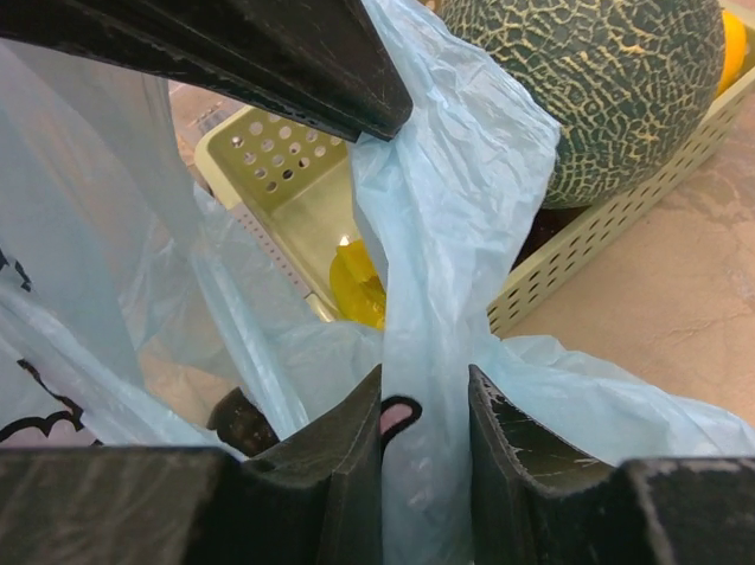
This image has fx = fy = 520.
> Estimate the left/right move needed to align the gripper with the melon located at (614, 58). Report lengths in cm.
right by 6.2
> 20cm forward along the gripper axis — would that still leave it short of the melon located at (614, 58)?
no
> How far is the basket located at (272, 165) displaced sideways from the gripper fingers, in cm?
left by 11.1
